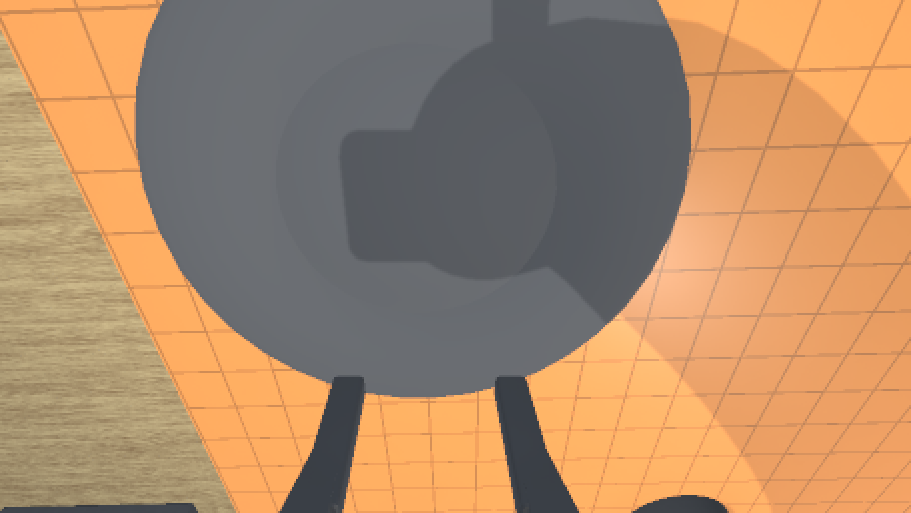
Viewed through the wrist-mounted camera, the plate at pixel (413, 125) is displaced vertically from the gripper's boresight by 63 mm up.
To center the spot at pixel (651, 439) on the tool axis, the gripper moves 158 mm right and 156 mm down.
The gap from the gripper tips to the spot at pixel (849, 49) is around 215 mm.
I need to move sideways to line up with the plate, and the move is 7 mm left.
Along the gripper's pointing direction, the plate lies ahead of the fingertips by 84 mm.
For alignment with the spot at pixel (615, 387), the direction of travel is right.
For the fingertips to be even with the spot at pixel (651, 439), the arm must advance 82 mm.
